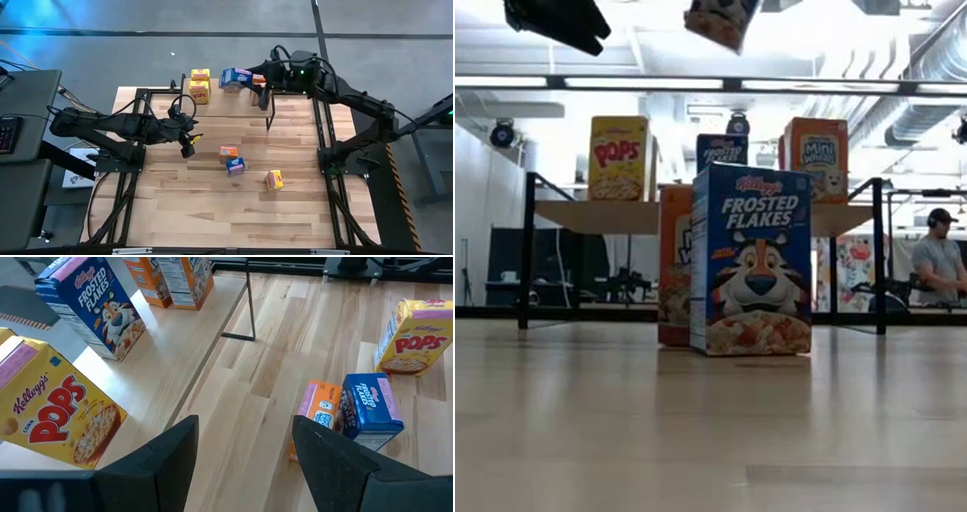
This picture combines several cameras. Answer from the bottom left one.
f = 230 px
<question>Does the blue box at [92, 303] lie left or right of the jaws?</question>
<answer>left</answer>
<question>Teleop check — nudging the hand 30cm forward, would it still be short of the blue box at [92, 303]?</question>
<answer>nope</answer>
